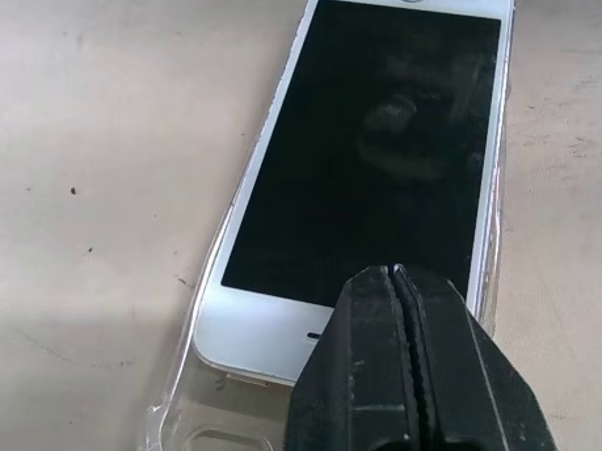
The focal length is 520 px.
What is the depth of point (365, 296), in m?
0.09
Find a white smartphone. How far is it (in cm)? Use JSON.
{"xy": [373, 167], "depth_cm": 11.7}
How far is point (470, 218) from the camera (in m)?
0.11
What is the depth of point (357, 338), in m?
0.07
